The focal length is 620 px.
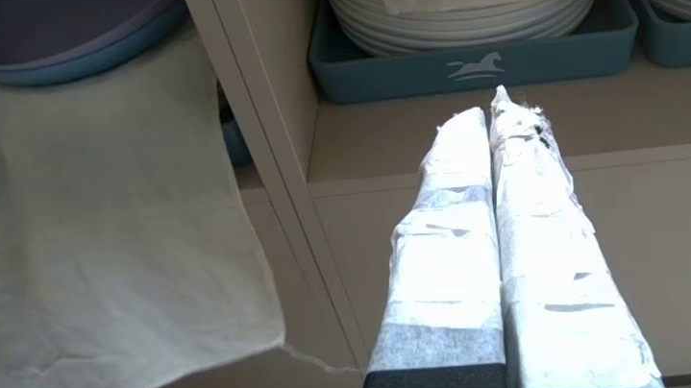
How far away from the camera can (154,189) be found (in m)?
0.462

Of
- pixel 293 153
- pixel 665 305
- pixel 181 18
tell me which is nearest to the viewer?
pixel 293 153

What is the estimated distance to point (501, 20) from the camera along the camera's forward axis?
1.422ft

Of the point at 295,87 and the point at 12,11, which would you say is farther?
the point at 12,11

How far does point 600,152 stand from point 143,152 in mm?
318

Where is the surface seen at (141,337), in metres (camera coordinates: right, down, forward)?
(-0.152, 0.109, 0.504)

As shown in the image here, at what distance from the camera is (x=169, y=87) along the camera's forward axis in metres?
0.446

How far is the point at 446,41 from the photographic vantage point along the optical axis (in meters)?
0.454

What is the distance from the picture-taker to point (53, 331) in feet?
1.661

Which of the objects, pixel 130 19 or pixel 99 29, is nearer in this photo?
pixel 130 19

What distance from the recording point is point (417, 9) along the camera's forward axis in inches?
16.87

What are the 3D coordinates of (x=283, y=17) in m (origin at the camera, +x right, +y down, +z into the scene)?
(-0.041, -0.120, 0.423)

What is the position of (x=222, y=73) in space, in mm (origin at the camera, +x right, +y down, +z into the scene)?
(-72, -73, 381)

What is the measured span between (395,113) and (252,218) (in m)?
0.132

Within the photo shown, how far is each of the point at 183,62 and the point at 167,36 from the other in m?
0.031

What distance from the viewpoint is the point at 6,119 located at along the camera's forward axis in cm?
46.7

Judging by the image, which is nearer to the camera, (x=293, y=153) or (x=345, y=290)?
(x=293, y=153)

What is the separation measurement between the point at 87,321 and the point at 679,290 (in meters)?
0.482

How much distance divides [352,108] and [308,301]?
168 mm

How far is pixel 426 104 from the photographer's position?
1.562 ft

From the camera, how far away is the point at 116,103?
0.450m

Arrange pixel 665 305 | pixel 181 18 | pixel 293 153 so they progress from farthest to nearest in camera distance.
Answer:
1. pixel 665 305
2. pixel 181 18
3. pixel 293 153

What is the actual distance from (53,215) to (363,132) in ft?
0.747
